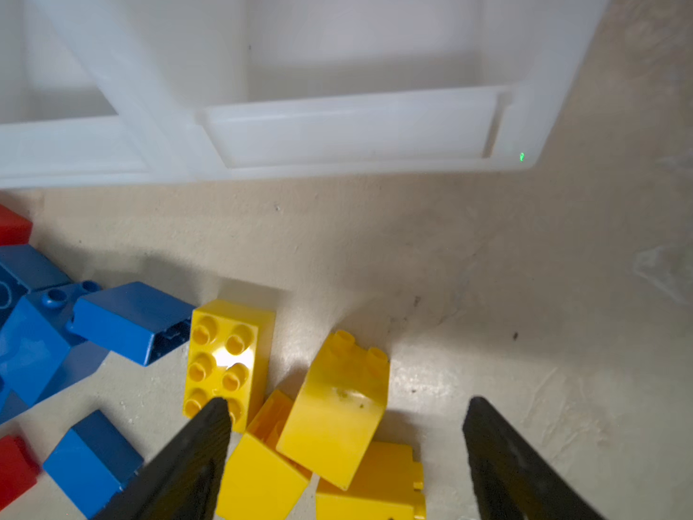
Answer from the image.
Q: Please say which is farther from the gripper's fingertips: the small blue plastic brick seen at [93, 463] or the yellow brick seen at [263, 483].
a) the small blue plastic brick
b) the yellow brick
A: a
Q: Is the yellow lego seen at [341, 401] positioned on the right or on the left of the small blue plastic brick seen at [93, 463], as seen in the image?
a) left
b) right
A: b
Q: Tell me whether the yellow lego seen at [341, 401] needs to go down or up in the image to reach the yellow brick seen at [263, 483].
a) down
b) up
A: a
